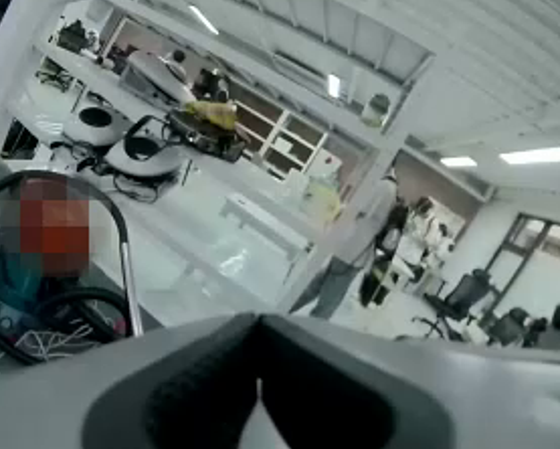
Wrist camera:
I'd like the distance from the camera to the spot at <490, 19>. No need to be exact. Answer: 1.8 metres
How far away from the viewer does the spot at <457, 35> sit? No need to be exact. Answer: 1.0 metres
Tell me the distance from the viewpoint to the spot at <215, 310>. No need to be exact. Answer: 1.8 metres
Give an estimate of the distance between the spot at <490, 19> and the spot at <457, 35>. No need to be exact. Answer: 1.4 metres
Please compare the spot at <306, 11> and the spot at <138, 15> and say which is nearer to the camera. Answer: The spot at <138, 15>
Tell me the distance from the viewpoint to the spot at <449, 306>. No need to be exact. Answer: 4.3 metres
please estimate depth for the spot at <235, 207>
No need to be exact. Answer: 1.9 metres
